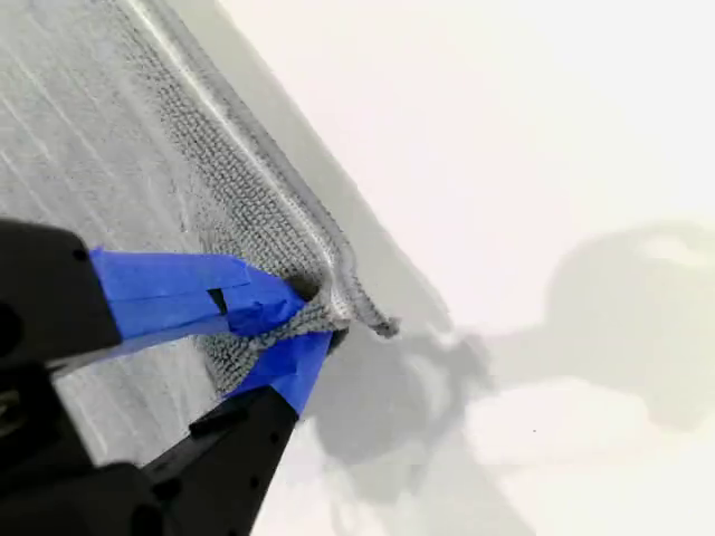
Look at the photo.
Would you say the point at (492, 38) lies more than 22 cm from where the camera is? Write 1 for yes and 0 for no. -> 0
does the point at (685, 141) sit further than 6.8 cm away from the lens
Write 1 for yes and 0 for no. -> 1
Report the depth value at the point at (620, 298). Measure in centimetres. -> 14.5 cm
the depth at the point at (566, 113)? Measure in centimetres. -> 13.8 cm
